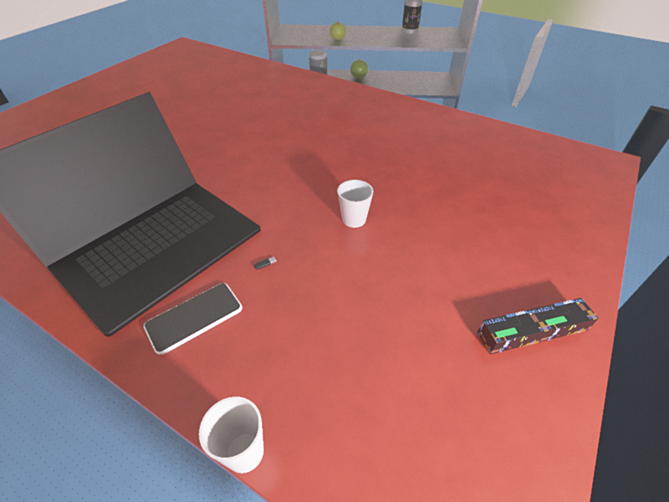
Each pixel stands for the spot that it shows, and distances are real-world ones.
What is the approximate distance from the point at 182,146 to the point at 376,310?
2.421 feet

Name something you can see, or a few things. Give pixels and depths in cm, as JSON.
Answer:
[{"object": "box", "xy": [536, 325], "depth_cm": 65.4}, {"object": "laptop", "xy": [116, 211], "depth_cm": 85.0}, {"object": "phone", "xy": [191, 318], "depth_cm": 70.2}, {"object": "cup", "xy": [354, 209], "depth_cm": 82.3}]

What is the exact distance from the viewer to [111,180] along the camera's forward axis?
83.1 centimetres

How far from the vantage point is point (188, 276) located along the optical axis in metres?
0.763

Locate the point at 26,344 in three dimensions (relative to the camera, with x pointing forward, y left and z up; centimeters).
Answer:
(146.6, 114.6, -34.7)

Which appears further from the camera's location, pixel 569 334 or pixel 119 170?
pixel 119 170

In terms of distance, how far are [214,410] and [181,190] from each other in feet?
1.960

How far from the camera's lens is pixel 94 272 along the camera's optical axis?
769 millimetres

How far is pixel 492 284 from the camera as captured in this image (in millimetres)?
764

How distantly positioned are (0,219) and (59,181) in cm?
26.1

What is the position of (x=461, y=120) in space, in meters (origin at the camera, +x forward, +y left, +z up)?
(1.185, -0.381, 0.391)

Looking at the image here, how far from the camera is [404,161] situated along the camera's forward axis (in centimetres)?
104.4

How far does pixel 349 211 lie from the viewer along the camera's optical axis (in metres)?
0.831

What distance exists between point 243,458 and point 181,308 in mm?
327

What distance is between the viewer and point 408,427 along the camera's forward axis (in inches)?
22.90

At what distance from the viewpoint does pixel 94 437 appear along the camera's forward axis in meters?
1.243

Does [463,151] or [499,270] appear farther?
[463,151]

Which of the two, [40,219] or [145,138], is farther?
[145,138]
